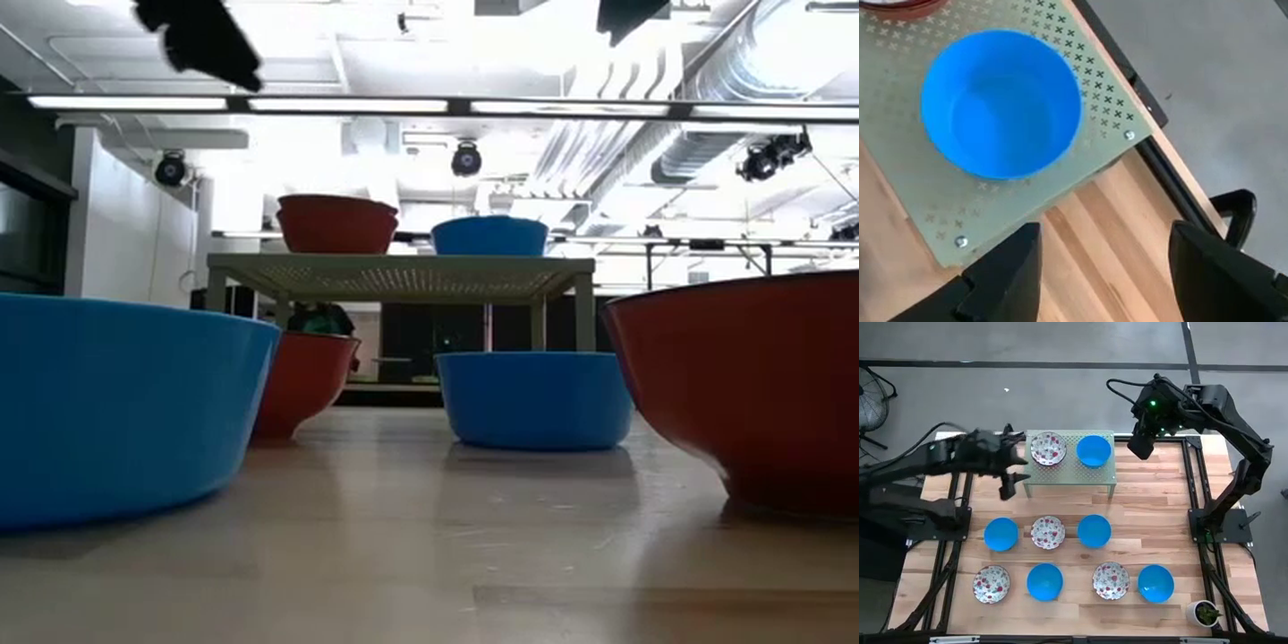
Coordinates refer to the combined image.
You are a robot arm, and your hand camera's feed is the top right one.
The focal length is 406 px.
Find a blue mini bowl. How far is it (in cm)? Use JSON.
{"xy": [998, 102], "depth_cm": 34.9}
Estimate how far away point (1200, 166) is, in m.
1.480
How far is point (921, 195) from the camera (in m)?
0.322
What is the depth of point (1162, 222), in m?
0.497
